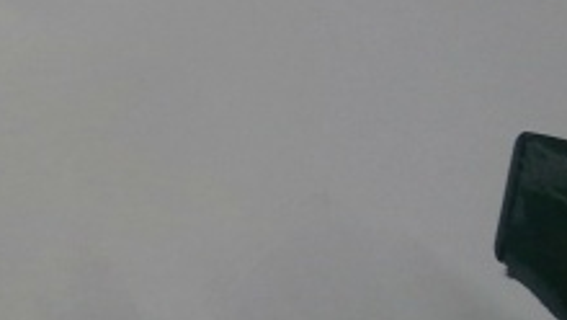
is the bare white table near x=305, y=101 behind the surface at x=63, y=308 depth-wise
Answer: yes
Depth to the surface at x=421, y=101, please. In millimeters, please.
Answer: approx. 242 mm
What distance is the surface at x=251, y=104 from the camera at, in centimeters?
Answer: approx. 24 cm
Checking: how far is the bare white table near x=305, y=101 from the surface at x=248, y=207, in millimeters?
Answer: approx. 66 mm
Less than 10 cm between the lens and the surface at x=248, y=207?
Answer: no
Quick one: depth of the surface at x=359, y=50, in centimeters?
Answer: approx. 27 cm
